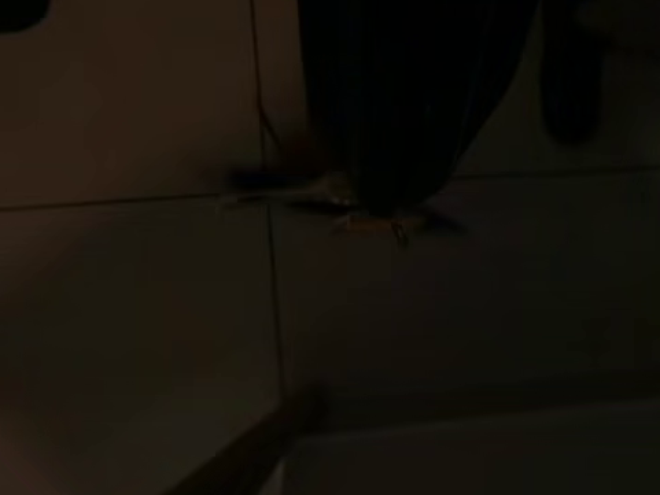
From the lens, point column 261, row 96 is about 66.5 centimeters away.
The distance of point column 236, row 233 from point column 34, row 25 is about 34.4 centimeters.
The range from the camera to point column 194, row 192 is 68.5 centimeters.
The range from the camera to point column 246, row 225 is 67.6 centimeters.
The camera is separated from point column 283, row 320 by 70.1 centimeters.
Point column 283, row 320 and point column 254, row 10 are 37.6 centimeters apart.
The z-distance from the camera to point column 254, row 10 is 65.4 centimeters.
